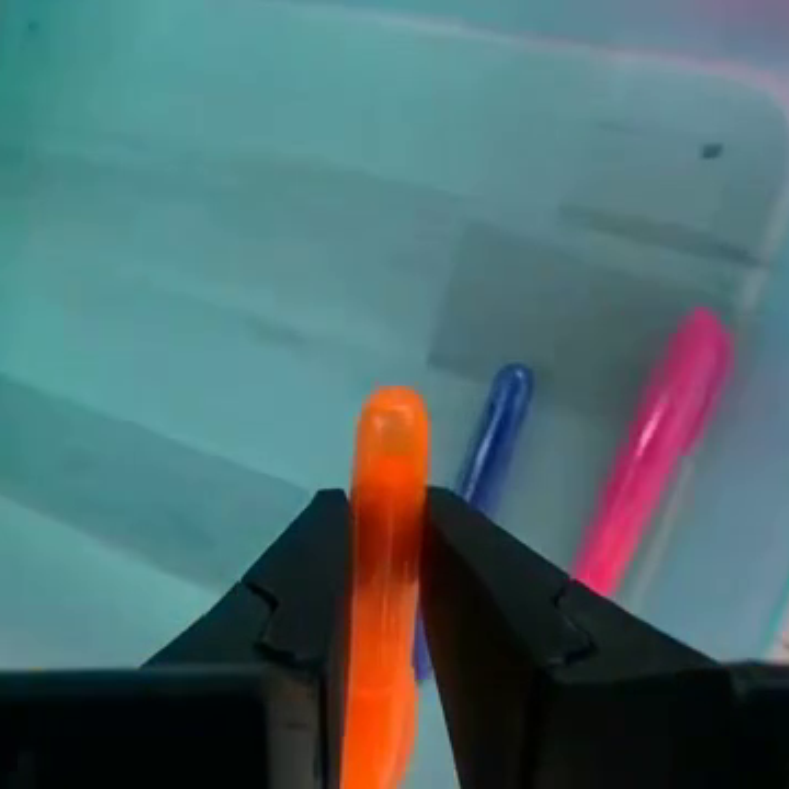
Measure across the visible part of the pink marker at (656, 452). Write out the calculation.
Actual size: about 1.2 cm
Opposite edges: (628, 438), (679, 464)
Size in pixels = sqrt((679 - 628)^2 + (464 - 438)^2) = 57 px
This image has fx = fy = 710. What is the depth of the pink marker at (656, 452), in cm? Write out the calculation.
Depth = focal length * actual size / size in pixels = 710 * 1.2 / 57 = 14.9 cm
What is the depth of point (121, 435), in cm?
22.2
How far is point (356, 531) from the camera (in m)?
0.11
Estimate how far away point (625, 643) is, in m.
0.06
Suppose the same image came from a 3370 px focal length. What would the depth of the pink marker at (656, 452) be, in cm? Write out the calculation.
Depth = focal length * actual size / size in pixels = 3370 * 1.2 / 57 = 70.9 cm
